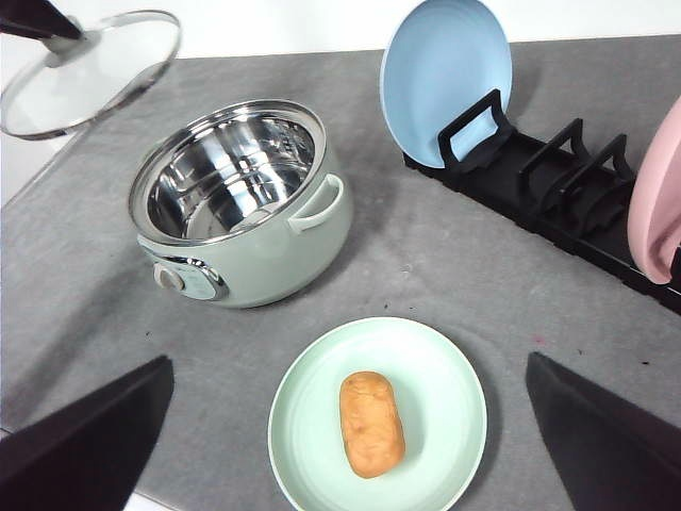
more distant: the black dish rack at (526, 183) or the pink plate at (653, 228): The black dish rack
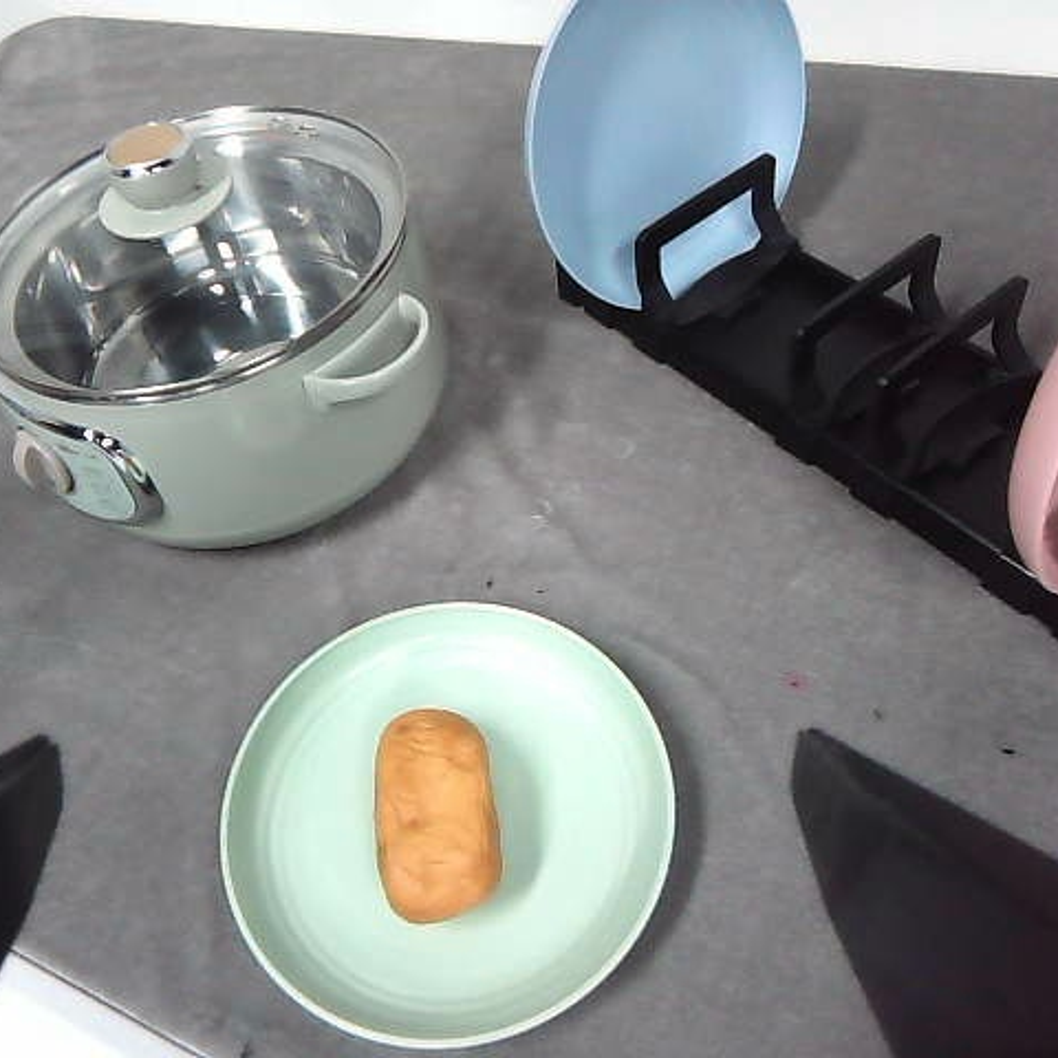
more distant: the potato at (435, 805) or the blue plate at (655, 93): The blue plate
